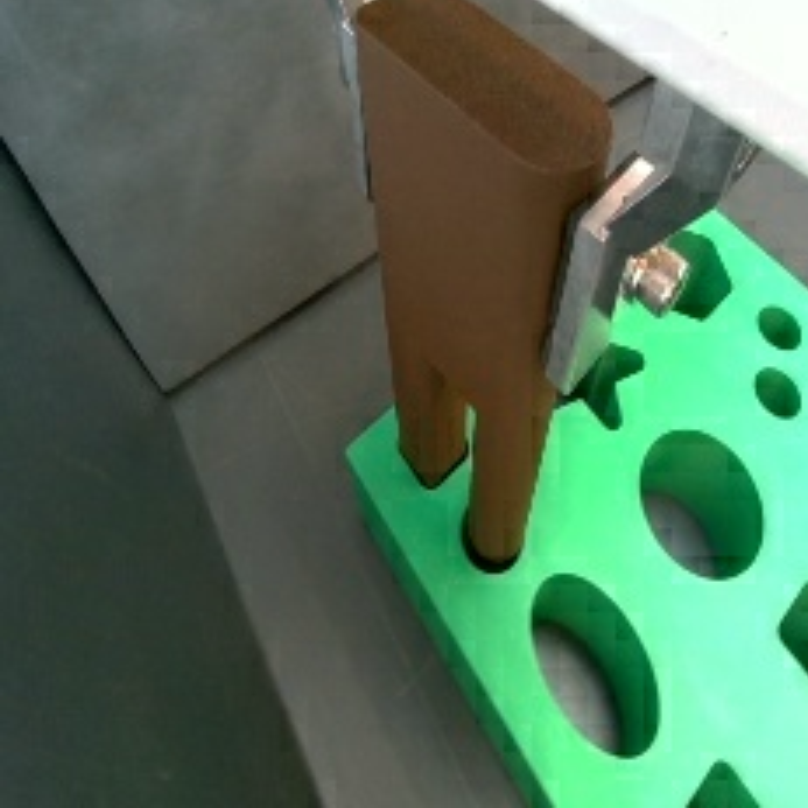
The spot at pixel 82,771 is 10.8 centimeters above the table.
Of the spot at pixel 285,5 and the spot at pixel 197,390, the spot at pixel 285,5 is higher.
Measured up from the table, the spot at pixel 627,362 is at 4.1 centimeters.
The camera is 26.7 centimeters above the table.
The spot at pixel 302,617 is 0.0 centimeters above the table.
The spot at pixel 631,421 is 5.0 centimeters above the table.
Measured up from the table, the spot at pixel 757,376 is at 4.8 centimeters.
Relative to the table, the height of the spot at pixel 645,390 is 4.9 centimeters.
